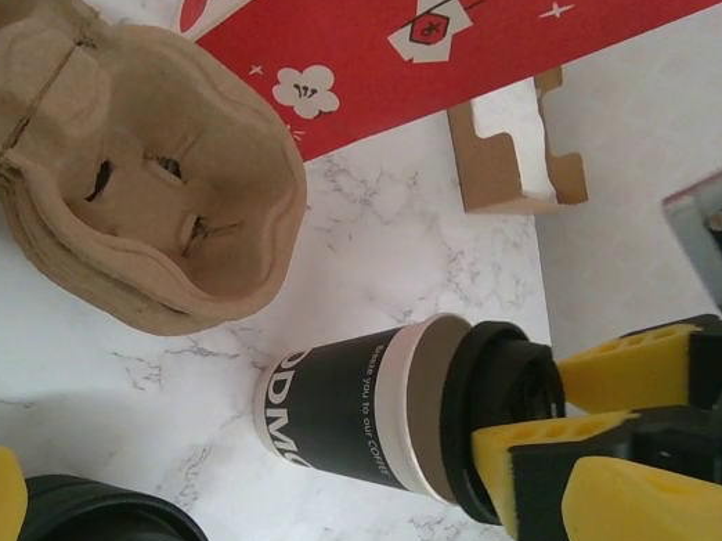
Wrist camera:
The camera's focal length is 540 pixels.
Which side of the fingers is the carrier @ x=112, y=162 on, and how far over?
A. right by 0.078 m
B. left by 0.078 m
B
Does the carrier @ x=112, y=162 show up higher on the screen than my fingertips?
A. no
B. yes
B
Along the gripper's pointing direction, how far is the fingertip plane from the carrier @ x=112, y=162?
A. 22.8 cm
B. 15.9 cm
B
